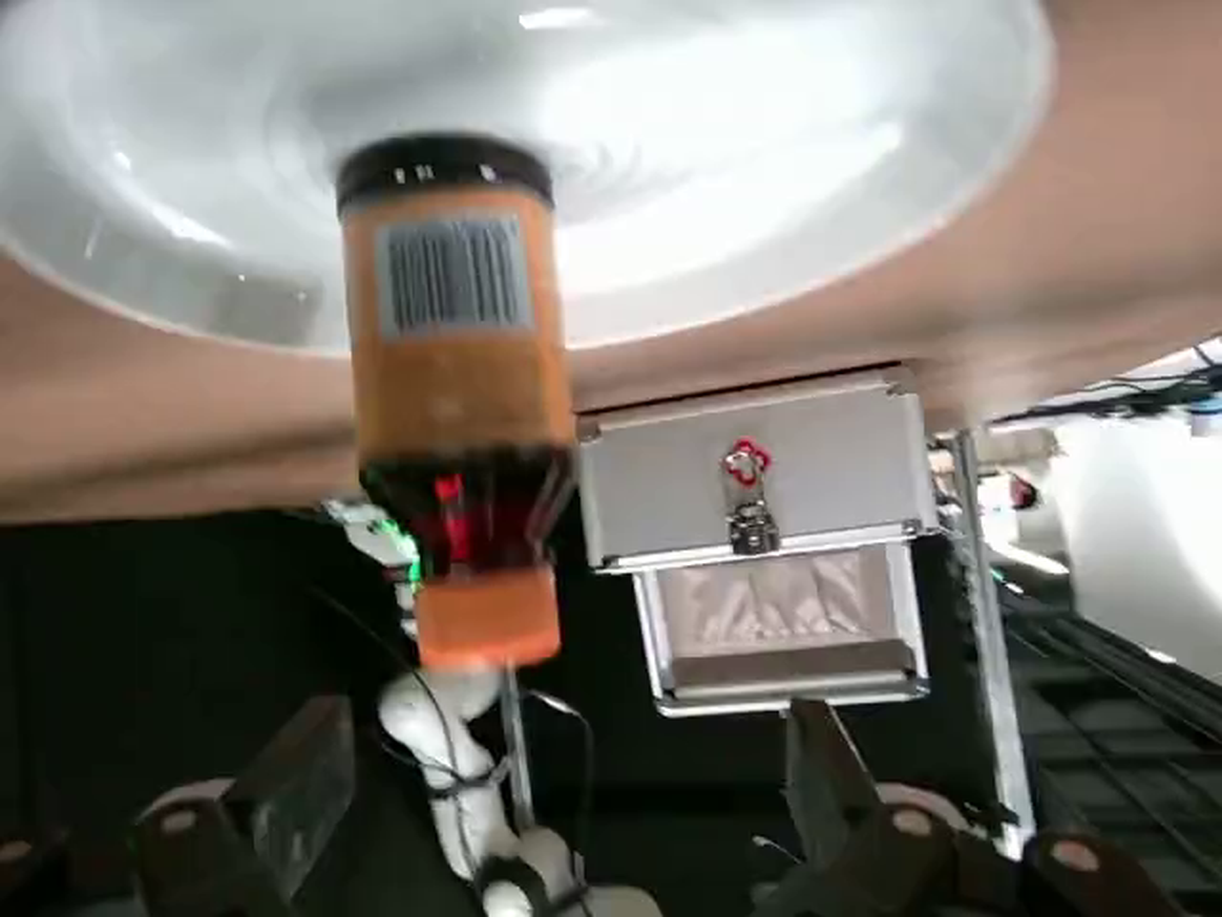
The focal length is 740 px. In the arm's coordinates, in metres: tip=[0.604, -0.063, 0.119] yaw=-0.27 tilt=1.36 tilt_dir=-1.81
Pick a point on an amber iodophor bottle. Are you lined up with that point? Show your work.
Amber iodophor bottle: at (464, 409)
Spot straight below the gripper: (496, 190)
Gap right in the picture: about -0.009 m
Gap up in the picture: about 0.028 m (measured parallel to the ground, though from here the point appears below the landing spot)
Picture right, in the arm's axes = (cos(yaw), sin(yaw)) = (cos(-0.27), sin(-0.27)) = (0.964, -0.267)
Picture up, in the arm's axes = (-sin(yaw), cos(yaw)) = (0.267, 0.964)
Move = gap right * picture right + gap up * picture up = -0.009 * (0.964, -0.267) + 0.028 * (0.267, 0.964) = (-0.001, 0.029) m
Target = tip + move = (0.604, -0.063) + (-0.001, 0.029) = (0.603, -0.034) m
Distance to move = sqrt((-0.001)^2 + 0.029^2) = 0.029 m
Lined up (within 0.02 m)? 0.029 >= 0.02, so no
